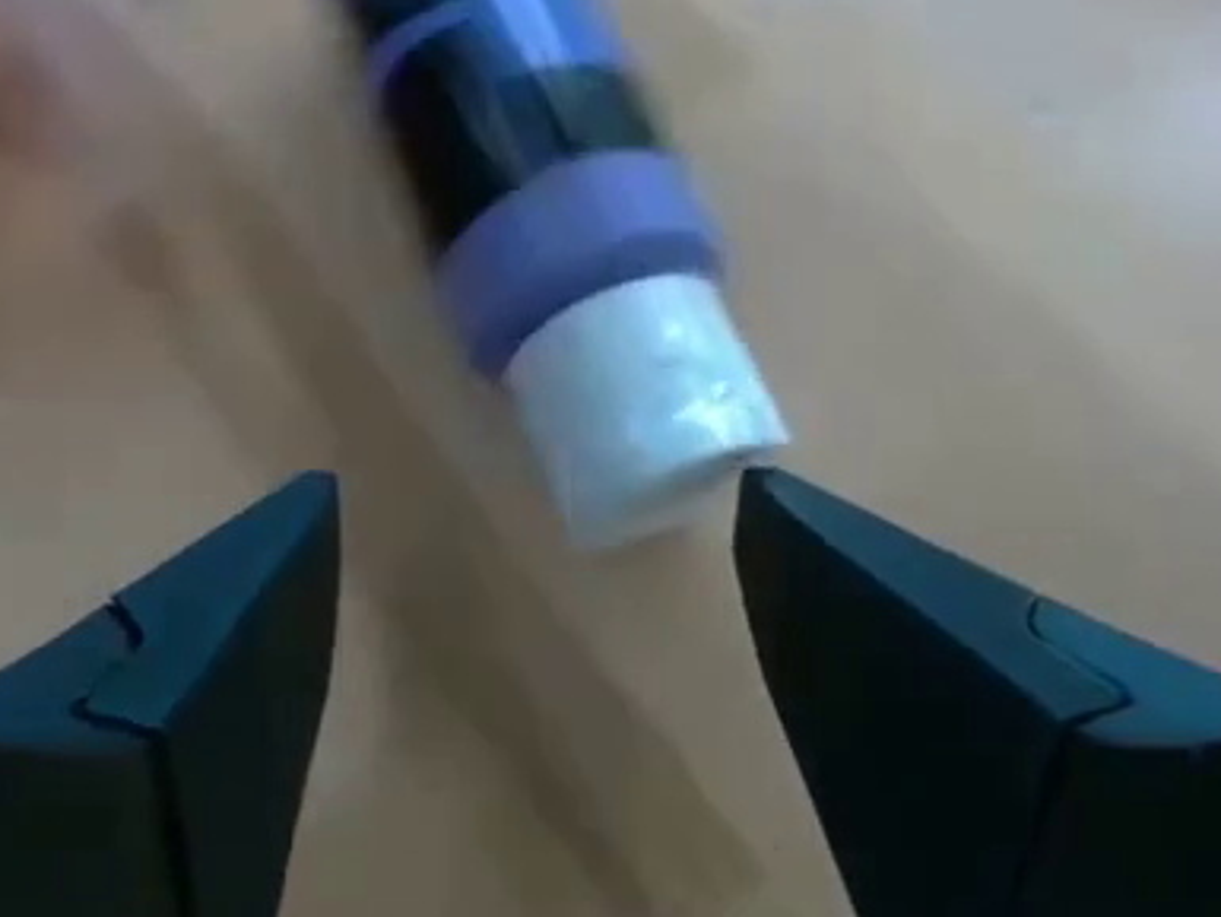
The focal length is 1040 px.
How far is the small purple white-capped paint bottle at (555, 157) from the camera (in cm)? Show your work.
Physical size ≈ 2.9 cm
Endpoints: (426, 222), (648, 111)
Size in the image = √((648 - 426)² + (222 - 111)²) = 248 px
Distance from the camera = focal length · physical size / size in the image = 1040 · 2.9 / 248 = 12.2 cm
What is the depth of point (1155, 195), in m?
0.140
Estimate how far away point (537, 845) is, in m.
0.116
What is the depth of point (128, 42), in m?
0.172
